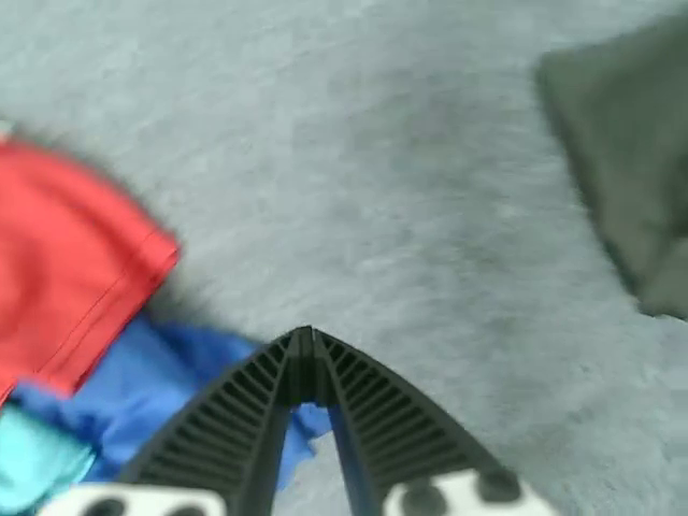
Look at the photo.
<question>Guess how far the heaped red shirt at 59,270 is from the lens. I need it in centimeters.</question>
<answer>25.9 centimeters.</answer>
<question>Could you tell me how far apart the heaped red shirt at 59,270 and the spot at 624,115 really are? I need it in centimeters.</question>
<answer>It comes to 32.0 centimeters.</answer>
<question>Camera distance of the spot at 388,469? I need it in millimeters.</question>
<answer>It's about 82 millimeters away.</answer>
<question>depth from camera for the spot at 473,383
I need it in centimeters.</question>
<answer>Maybe 27.7 centimeters.</answer>
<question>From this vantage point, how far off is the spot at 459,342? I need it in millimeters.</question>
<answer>Around 278 millimeters.</answer>
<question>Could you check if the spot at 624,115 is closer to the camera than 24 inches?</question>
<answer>Yes</answer>
